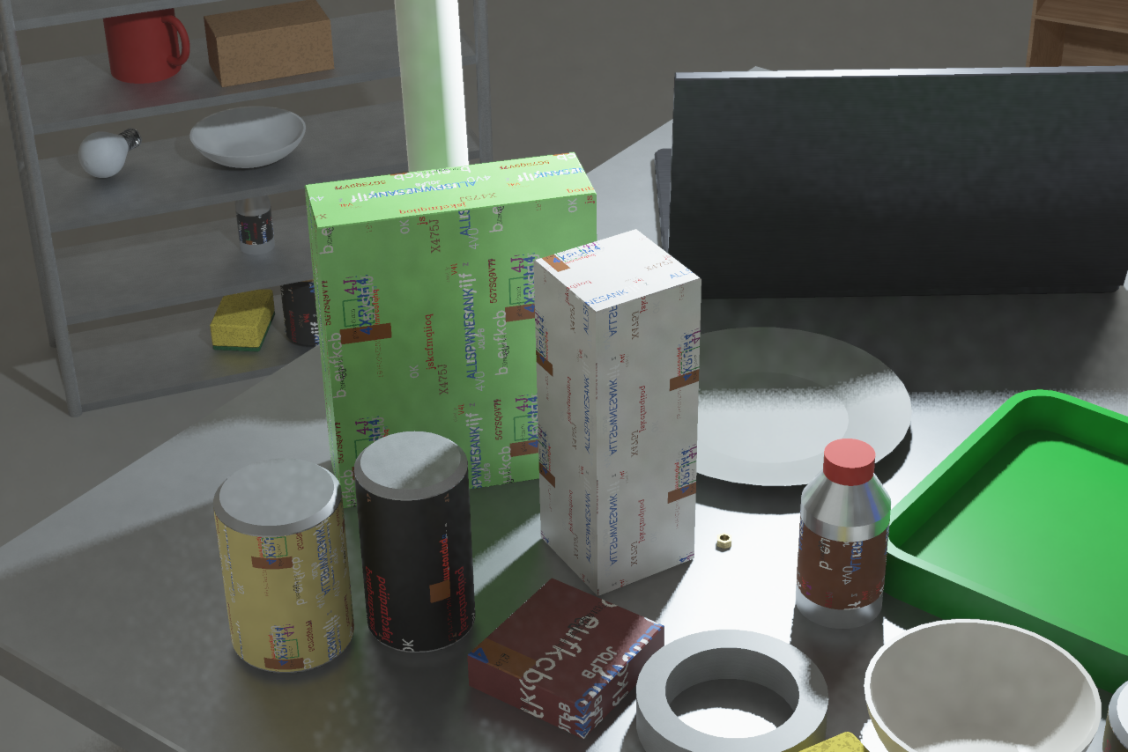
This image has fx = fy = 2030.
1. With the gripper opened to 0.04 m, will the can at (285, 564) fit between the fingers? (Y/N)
N.
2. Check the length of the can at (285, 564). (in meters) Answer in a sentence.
The object referred to as the can at (285, 564) is roughly 0.13 m long.
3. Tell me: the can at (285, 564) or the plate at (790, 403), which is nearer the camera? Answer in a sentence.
Comparing the can at (285, 564) with the plate at (790, 403), the nearer to the camera is the can.
